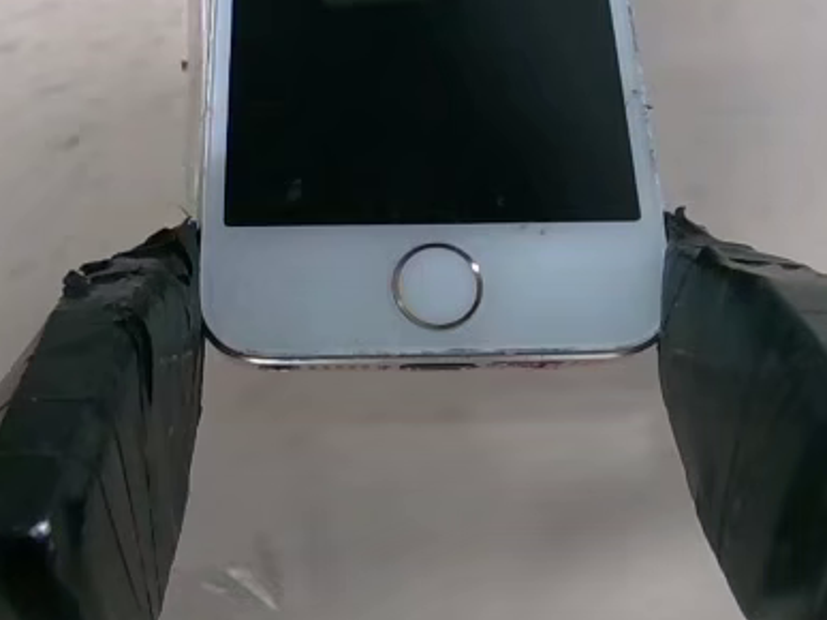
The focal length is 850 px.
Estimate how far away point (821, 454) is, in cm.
6.3
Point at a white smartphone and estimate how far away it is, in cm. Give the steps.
Location: (430, 191)
Opposite edges: (212, 25), (629, 25)
Apparent size = 629 − 212 = 417 px
Real size ≈ 5.2 cm
Distance = focal length × real size / apparent size = 850 × 5.2 / 417 = 10.6 cm
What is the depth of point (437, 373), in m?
0.117
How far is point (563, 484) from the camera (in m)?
0.113
